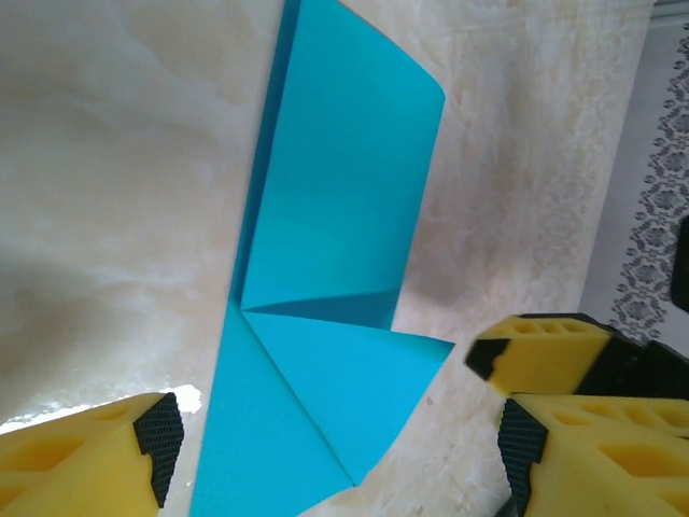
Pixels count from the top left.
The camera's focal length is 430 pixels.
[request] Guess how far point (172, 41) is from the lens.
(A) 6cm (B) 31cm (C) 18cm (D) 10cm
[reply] (D) 10cm
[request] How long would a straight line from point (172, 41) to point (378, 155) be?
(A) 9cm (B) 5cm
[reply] (A) 9cm
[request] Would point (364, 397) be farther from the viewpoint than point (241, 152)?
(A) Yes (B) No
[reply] (A) Yes
